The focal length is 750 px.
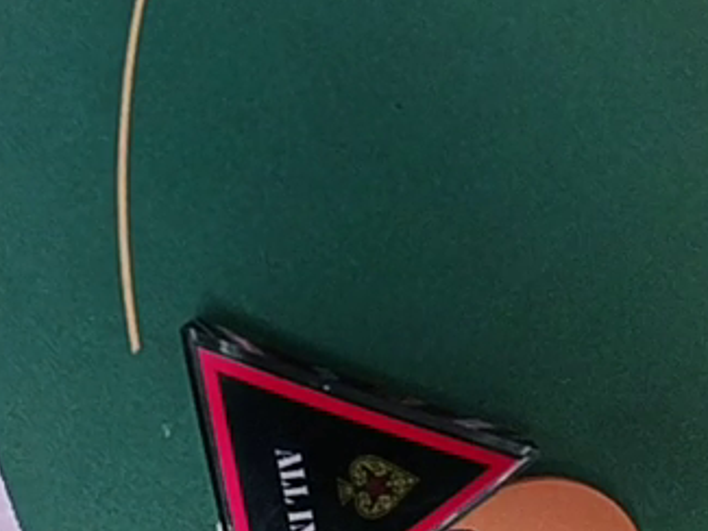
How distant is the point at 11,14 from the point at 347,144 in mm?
75

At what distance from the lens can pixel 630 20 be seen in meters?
0.135

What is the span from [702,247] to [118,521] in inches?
5.08

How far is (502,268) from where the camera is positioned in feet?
0.456

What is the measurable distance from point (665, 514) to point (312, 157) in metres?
0.103

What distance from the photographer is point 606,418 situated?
0.141 metres

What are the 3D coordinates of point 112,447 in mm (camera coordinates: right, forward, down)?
(-48, 143, 37)

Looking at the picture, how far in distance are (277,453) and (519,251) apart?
5.8cm

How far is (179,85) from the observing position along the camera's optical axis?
0.452 ft

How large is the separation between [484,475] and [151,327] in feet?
0.225

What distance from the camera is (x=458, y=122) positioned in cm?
13.7

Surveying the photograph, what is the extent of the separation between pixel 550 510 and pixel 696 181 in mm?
70

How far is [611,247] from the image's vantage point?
13.8 centimetres

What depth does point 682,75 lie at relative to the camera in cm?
13.6

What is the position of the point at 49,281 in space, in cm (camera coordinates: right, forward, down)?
(-6.0, 14.1, 0.4)

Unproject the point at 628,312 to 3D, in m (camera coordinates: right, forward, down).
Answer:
(0.053, 0.139, 0.010)

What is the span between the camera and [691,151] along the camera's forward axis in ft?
0.449

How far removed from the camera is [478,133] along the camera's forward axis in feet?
0.450
